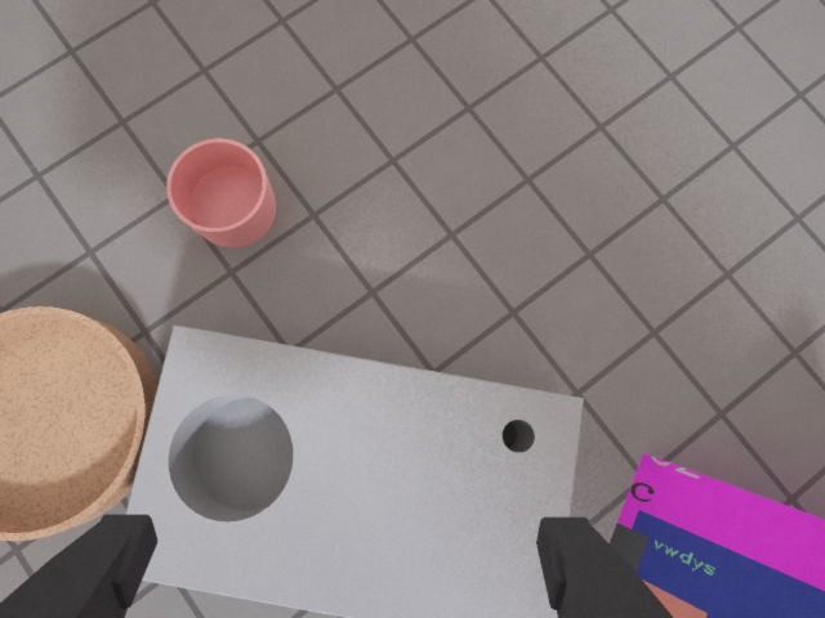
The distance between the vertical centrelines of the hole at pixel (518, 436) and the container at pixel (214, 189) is 5 inches.
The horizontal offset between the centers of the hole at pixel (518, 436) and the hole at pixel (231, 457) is 3 inches.
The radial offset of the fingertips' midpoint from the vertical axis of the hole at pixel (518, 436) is 2 inches.
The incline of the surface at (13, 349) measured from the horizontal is 0°.
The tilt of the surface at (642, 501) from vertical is 48°.
